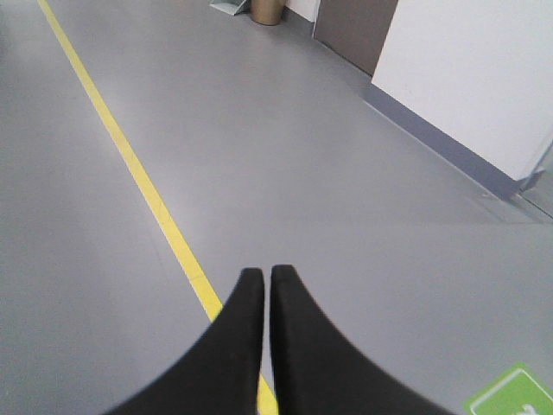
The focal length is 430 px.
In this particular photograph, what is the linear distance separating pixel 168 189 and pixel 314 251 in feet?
1.98

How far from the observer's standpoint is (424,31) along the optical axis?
2086mm

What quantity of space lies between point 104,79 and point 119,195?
91.5 centimetres

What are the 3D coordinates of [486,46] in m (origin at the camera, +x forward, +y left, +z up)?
(1.855, -0.957, 0.614)

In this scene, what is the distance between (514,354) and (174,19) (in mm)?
2800

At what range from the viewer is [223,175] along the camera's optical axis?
1.77 meters

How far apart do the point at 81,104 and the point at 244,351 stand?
2.15 metres

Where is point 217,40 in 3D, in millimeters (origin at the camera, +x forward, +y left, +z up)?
(2877, 321, 996)

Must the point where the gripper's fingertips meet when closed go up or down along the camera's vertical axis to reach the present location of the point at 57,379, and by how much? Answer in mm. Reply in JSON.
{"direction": "down", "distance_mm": 438}

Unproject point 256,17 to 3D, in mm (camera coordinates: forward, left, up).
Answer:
(3264, 67, 1301)

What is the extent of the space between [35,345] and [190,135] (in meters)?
1.10

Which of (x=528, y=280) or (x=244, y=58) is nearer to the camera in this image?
(x=528, y=280)

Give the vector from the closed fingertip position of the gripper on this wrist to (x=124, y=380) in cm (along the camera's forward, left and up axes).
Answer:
(95.2, 35.0, -45.2)

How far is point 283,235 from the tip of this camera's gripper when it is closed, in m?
1.44

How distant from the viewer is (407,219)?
1754 millimetres

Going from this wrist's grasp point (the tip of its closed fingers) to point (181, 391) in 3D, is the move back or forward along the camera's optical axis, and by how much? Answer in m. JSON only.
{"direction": "back", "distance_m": 0.055}

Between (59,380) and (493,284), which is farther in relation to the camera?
(493,284)

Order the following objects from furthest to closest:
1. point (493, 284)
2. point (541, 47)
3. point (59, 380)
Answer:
point (541, 47), point (493, 284), point (59, 380)

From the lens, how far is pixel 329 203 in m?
1.74

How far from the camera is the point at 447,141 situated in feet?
7.00

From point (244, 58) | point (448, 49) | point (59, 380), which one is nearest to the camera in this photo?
point (59, 380)

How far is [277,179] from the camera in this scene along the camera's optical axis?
1.81m

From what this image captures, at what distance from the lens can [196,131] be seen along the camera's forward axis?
198.4cm

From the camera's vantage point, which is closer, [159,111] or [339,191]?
[339,191]

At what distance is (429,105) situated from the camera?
217.1cm

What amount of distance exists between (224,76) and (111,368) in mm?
1783

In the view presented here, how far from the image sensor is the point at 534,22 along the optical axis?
1676 millimetres
